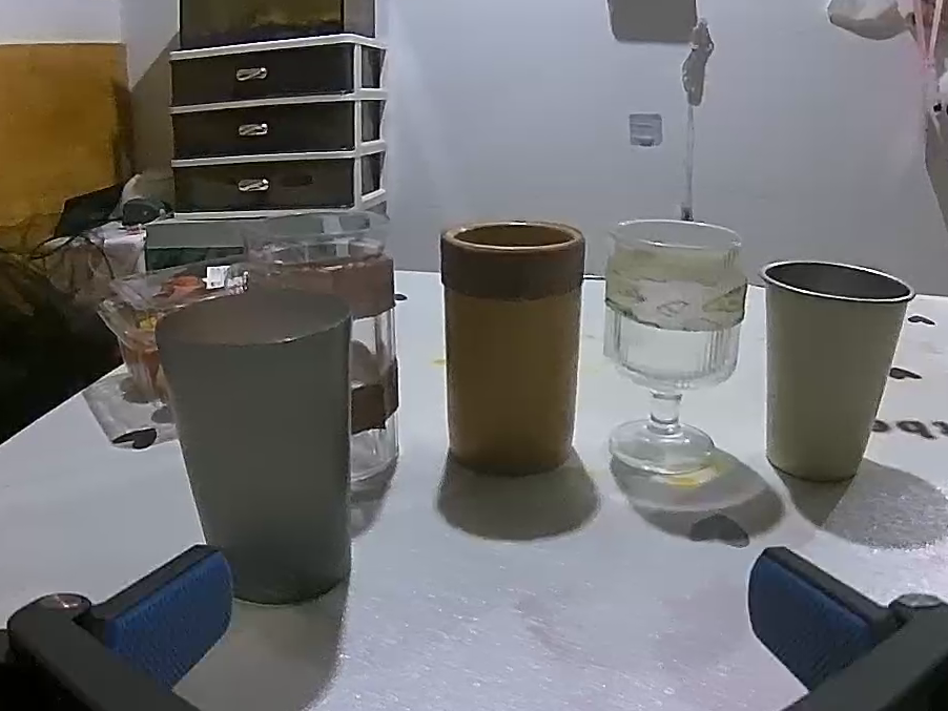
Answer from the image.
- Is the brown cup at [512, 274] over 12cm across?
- no
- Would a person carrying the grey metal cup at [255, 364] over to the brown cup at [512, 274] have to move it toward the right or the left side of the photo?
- right
